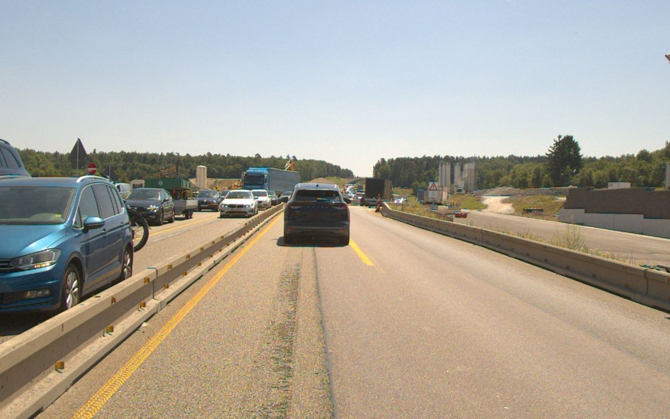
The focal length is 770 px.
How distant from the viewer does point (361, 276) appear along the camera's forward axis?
44.4 feet

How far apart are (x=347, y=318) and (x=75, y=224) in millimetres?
3502

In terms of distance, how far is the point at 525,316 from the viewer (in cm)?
962

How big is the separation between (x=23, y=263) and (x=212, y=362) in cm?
307

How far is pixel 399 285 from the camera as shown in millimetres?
12364

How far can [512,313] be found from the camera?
9845 millimetres

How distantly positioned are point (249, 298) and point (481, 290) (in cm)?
380

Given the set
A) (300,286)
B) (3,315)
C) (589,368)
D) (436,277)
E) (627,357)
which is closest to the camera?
(589,368)

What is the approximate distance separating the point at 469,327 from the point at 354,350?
1.98 meters

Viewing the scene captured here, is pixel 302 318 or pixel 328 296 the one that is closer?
pixel 302 318

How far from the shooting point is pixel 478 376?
644 centimetres

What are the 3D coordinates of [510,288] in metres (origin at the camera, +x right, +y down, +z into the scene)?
(2.81, 1.21, 12.39)

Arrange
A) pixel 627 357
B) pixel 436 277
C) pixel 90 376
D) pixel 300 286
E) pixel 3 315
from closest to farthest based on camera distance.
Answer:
pixel 90 376, pixel 627 357, pixel 3 315, pixel 300 286, pixel 436 277

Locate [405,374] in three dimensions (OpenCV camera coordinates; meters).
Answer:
(0.59, 1.30, 6.46)

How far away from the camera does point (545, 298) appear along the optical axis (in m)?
11.5

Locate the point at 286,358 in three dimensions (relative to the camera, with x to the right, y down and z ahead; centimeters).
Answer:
(-44, 129, 701)

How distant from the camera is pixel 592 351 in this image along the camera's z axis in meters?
7.56

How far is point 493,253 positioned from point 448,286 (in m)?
8.35

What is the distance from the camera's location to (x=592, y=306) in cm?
1091

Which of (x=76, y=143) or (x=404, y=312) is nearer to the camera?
(x=404, y=312)

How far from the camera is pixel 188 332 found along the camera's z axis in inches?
322

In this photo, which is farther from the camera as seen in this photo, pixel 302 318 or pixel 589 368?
pixel 302 318

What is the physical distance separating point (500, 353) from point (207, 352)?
9.10ft
